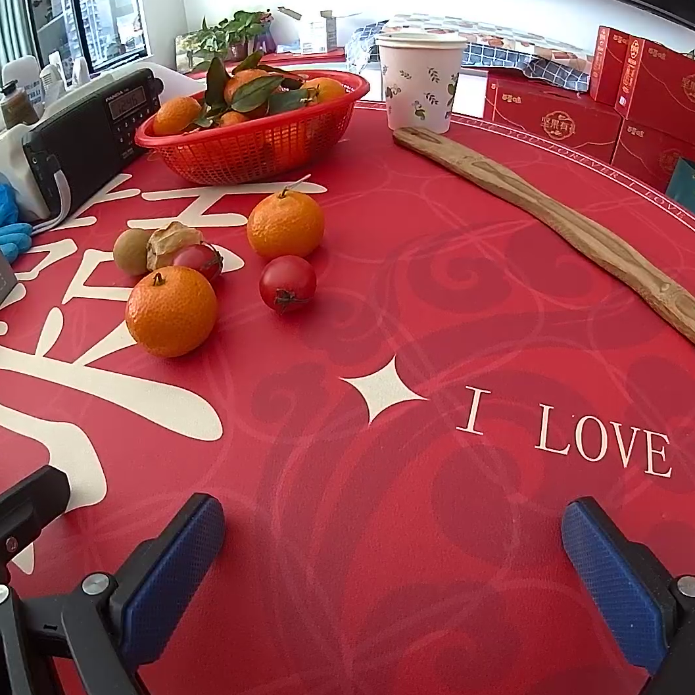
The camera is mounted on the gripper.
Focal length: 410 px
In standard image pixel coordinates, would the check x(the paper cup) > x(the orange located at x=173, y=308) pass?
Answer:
yes
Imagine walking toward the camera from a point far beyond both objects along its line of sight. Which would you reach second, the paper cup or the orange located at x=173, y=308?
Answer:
the orange
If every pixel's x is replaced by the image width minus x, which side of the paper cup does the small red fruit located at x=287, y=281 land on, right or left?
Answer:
right
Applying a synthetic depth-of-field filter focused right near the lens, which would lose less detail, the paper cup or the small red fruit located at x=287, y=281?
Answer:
the small red fruit
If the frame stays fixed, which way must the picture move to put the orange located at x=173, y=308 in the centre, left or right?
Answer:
right
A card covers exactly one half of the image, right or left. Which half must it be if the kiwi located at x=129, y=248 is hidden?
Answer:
left
